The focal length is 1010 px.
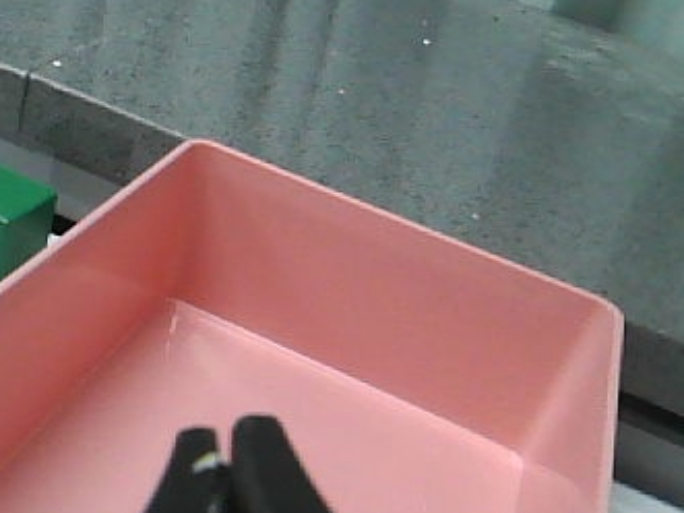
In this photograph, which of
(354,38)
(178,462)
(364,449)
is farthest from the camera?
(354,38)

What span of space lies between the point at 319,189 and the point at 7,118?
19.8 centimetres

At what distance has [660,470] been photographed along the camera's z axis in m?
0.578

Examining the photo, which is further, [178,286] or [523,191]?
[523,191]

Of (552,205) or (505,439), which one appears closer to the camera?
(505,439)

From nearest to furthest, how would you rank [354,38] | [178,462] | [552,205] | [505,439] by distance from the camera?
[178,462], [505,439], [552,205], [354,38]

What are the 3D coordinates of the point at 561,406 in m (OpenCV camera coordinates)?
(0.108, 0.075, 0.532)

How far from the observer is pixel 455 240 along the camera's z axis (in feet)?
1.744

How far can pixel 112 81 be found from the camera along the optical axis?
0.597 meters

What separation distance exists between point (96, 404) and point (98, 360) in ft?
0.089

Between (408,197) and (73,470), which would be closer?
(73,470)

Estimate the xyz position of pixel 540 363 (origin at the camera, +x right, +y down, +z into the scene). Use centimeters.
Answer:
(10.1, 5.4, 54.3)

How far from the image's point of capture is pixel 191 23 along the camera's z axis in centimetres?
73.7

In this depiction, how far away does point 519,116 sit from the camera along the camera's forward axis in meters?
0.779

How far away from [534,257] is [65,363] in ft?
0.848

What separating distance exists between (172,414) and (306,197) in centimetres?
13.3

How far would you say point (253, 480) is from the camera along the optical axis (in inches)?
3.81

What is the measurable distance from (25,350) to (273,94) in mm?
303

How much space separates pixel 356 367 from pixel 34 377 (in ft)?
0.655

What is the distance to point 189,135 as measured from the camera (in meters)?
0.563

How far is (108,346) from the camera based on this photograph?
512mm

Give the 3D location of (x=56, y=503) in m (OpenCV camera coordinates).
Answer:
(-0.120, 0.105, 0.424)

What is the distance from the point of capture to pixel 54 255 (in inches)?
16.10
